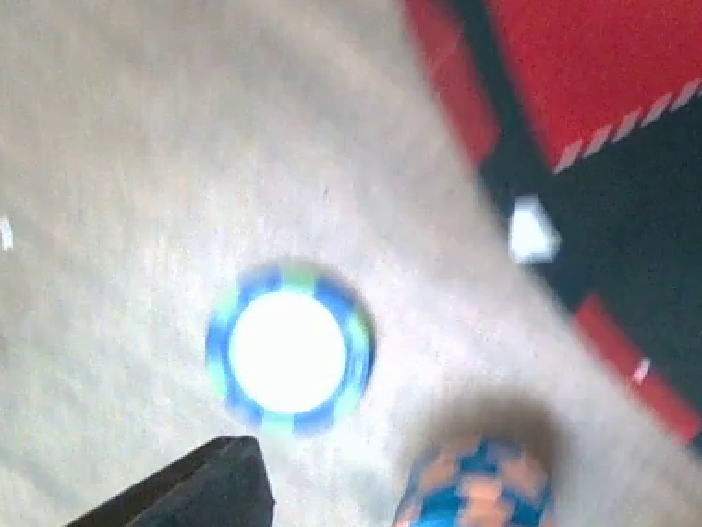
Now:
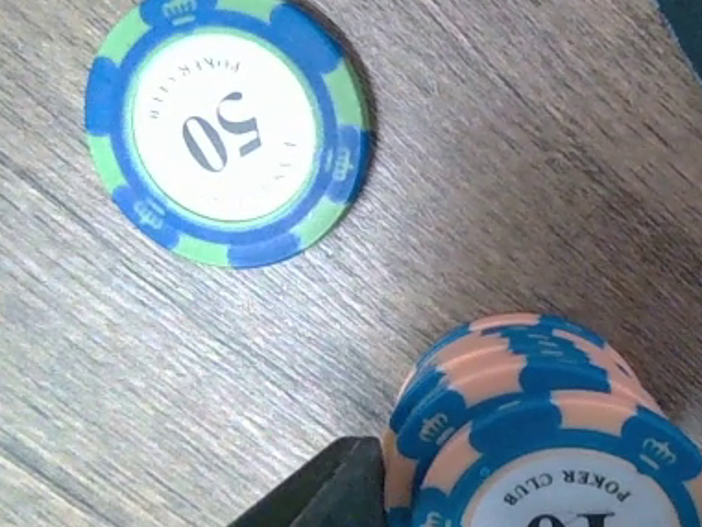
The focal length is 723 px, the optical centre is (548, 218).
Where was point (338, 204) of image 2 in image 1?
[355, 394]
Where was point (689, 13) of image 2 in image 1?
[547, 276]
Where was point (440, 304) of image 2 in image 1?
[419, 445]
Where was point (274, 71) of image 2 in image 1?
[315, 323]
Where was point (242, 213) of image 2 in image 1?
[300, 404]
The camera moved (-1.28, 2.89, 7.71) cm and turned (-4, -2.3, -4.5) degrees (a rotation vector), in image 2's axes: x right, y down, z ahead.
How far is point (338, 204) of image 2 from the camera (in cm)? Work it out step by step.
In image 1: (355, 394)
Lens distortion: small
Without the rotation = (355, 394) rotated by (4, 2.3, 4.5) degrees = (377, 326)
Shift in y = 326 - 204 = 122 px
Pixels from centre = 326 - 218 = 108 px
Depth = (focal length * move down - pixels from centre * move ahead) / shift = (723 * 2.89 - 108 * 7.71) / 122 = (2089.47 - 832.68) / 122 = 1256.79 / 122 = 10.3 cm
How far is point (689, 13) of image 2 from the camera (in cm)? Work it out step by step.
In image 1: (547, 276)
Lens distortion: small
Without the rotation = (547, 276) rotated by (4, 2.3, 4.5) degrees = (573, 226)
Shift in y = 226 - 13 = 213 px
Pixels from centre = 226 - 218 = 8 px
Depth = (focal length * move down - pixels from centre * move ahead) / shift = (723 * 2.89 - 8 * 7.71) / 213 = (2089.47 - 61.68) / 213 = 2027.79 / 213 = 9.5 cm
